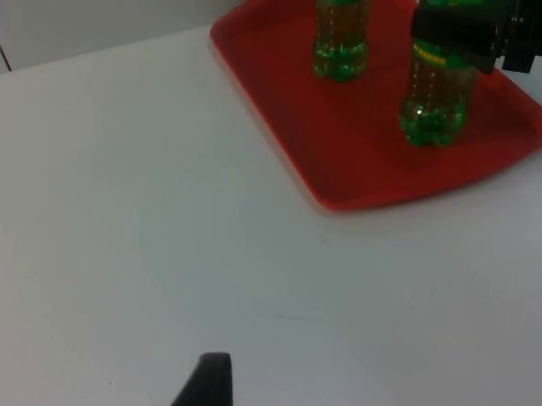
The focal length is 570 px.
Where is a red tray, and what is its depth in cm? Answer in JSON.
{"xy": [339, 133], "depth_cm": 59.2}
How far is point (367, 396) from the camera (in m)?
0.414
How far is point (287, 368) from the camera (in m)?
0.432
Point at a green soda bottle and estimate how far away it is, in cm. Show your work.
Pixel: (441, 79)
Opposite edges: (407, 90), (468, 101)
Size in pixels = sqrt((468 - 407)**2 + (101 - 90)**2) = 62 px
Physical size ~ 5.6 cm
Distance = focal length * physical size / size in pixels = 570 * 5.6 / 62 = 51.5 cm
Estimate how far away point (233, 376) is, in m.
0.431
